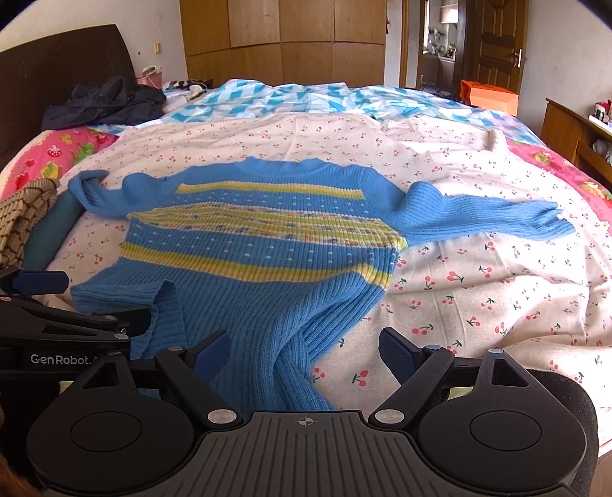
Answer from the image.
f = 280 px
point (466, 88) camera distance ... 99.5 centimeters.
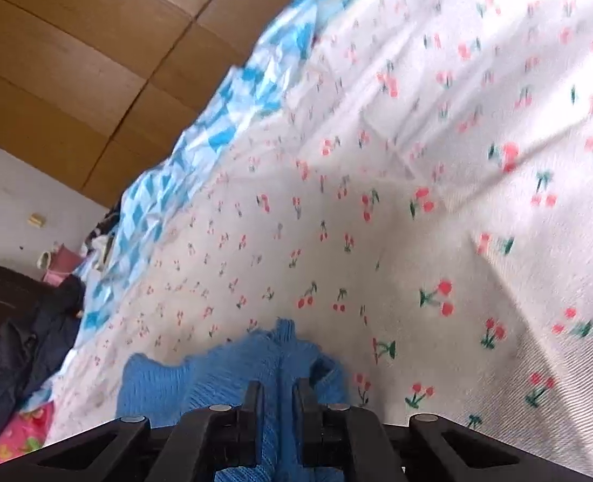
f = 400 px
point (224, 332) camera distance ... 30.9 centimeters.
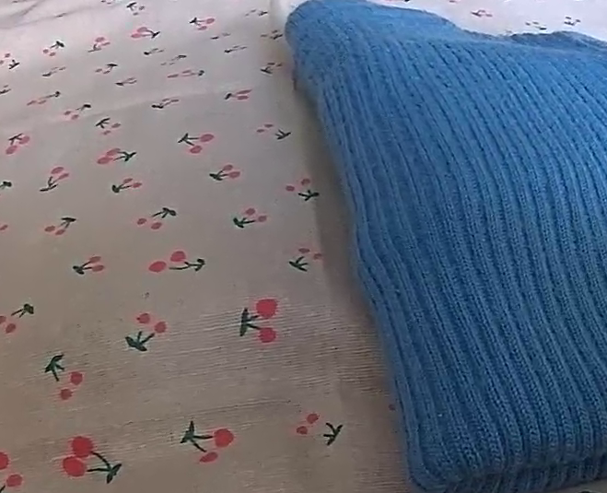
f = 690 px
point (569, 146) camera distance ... 21.8 centimeters.
